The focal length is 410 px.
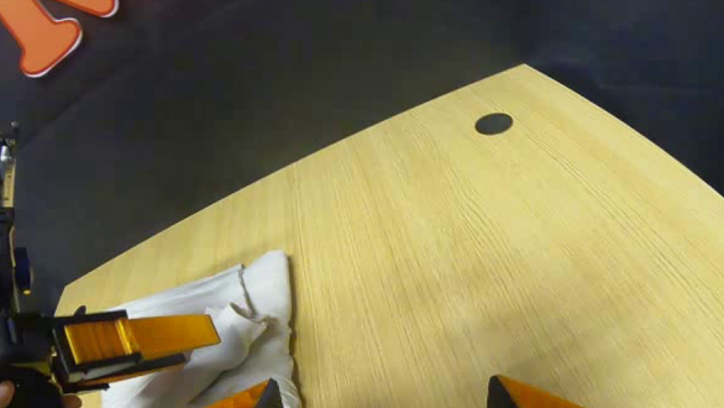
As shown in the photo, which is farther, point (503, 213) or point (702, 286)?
point (503, 213)

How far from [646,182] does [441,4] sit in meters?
0.383

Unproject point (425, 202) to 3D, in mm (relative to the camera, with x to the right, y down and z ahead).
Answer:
(75, -3, 463)

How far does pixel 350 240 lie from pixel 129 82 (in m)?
0.402

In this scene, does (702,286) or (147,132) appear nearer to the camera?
(702,286)

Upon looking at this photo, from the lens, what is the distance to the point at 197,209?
67.8 cm

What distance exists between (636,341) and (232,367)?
0.373 metres

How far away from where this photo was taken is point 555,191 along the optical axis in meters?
0.393

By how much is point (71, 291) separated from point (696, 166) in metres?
1.358

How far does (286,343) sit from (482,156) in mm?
341

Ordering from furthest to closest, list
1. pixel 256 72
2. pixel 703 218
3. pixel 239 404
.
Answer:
pixel 256 72 > pixel 703 218 > pixel 239 404

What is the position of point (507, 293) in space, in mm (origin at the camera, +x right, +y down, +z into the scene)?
(131, 91, 330)

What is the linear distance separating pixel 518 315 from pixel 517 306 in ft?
0.036

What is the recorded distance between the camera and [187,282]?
548 millimetres

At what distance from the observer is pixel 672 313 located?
24.0cm

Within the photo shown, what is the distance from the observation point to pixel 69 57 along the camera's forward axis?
1.318ft

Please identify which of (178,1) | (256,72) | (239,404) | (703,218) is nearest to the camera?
(239,404)

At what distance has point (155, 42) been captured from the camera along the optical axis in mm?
438

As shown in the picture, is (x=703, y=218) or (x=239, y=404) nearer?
(x=239, y=404)

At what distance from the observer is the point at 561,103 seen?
1.628 ft

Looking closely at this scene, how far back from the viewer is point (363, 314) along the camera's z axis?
379mm

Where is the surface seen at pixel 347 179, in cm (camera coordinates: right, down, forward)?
(-2.0, -3.9, 56.3)

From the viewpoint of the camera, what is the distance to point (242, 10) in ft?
1.448
